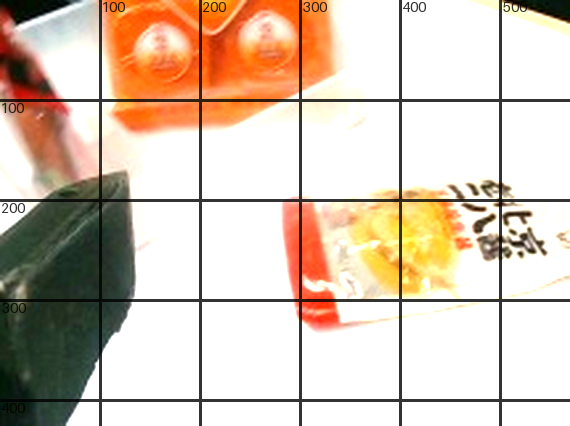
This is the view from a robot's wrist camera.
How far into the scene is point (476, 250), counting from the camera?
10.9 inches
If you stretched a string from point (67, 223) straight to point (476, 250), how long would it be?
9.2 inches
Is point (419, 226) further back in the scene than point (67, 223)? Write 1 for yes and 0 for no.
1
